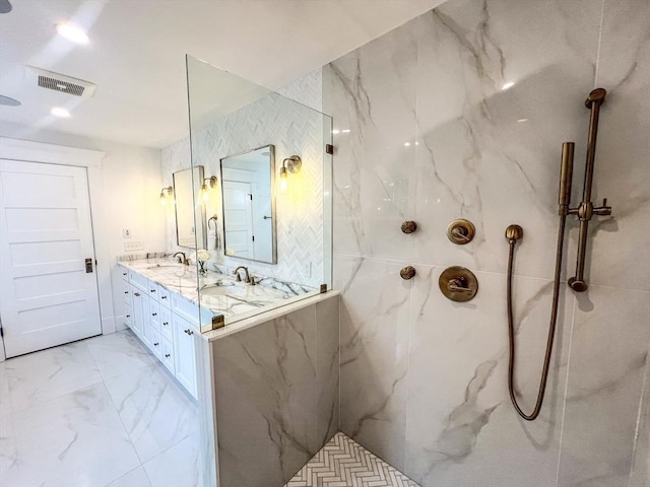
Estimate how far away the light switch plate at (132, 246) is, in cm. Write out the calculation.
Endpoints: (123, 246), (144, 245)
Physical size ≈ 29.3 cm
Size in pixels = sqrt((144 - 123)^2 + (246 - 245)^2) = 21 px
Focal length ≈ 260 px
Depth = focal length * physical size / size in pixels = 260 * 29.3 / 21 = 362.8 cm
